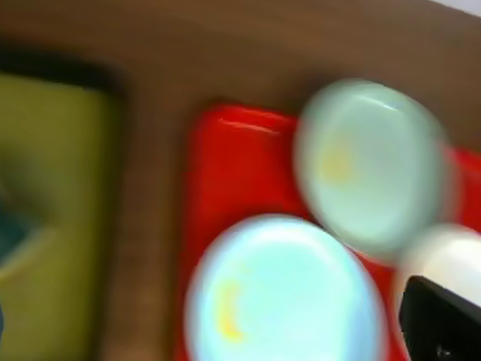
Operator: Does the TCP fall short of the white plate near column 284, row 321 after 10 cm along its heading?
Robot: Yes
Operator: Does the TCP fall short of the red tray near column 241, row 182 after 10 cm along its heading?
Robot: Yes
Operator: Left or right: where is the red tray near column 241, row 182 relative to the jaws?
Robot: right
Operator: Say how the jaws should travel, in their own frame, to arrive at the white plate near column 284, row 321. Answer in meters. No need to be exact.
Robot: 0.07 to the right, 0.23 down and 0.20 forward
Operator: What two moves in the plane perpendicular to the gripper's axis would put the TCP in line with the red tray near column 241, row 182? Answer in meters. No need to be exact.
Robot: 0.04 to the right and 0.13 down
